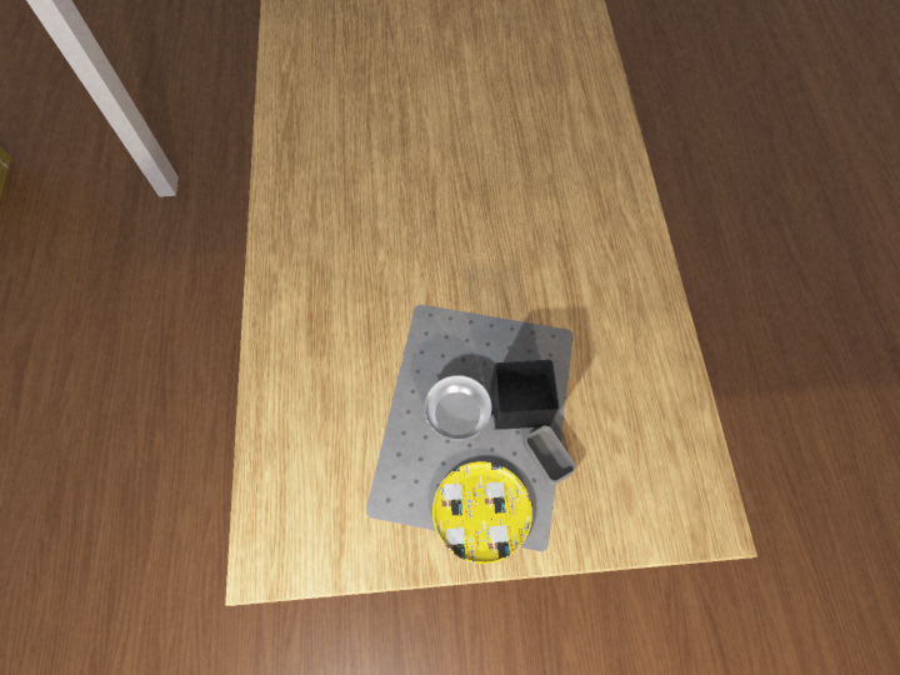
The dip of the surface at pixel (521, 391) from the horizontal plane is 0 deg.
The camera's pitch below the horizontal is 65 deg.
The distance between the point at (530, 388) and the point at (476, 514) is 0.23 m.
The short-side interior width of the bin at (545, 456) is 0.04 m.
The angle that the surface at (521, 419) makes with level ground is 90 deg.
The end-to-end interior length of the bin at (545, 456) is 0.08 m.
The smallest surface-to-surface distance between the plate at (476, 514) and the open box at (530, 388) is 0.06 m.
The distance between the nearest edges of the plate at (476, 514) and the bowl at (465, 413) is 0.04 m.
